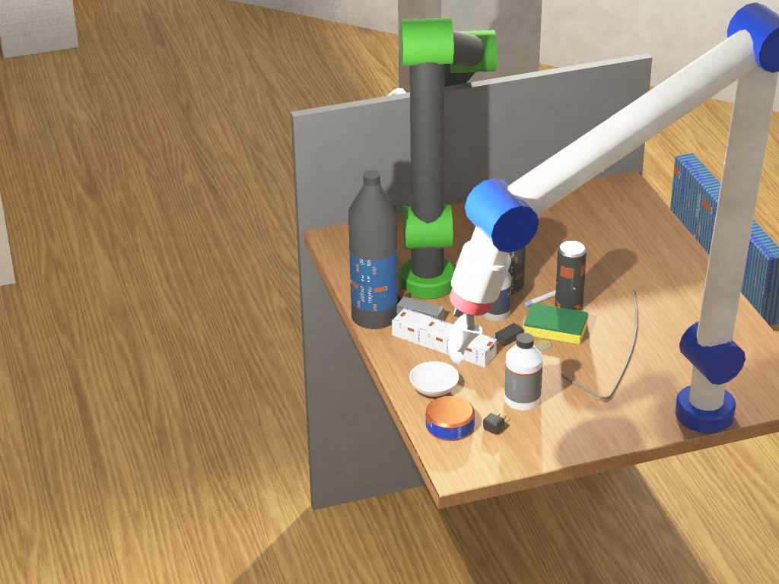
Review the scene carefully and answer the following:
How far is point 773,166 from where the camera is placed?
5.105 meters

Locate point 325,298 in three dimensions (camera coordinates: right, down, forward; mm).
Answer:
(-135, 14, 3573)

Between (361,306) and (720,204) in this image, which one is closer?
(720,204)

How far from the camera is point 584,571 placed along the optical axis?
12.224ft

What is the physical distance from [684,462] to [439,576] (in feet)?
2.265

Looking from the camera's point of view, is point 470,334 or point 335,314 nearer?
point 470,334

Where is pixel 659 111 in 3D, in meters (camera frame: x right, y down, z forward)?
(0.395, -0.265, 2.499)

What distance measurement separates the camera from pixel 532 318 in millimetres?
3161

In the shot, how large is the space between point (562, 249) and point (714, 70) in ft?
2.318

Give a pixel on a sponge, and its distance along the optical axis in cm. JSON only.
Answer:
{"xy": [556, 323], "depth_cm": 314.8}

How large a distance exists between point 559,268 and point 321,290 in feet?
1.970

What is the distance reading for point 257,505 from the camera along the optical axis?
3.913 metres

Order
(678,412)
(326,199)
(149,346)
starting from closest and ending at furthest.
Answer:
(678,412) < (326,199) < (149,346)

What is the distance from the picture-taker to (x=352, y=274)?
10.308 ft

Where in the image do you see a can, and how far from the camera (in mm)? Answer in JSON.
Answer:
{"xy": [449, 417], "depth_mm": 2916}

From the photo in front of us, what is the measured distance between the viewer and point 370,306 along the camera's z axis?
315.6 centimetres

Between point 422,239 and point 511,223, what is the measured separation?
0.756 m

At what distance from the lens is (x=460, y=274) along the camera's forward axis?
2.526m

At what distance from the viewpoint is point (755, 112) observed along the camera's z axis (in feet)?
8.523
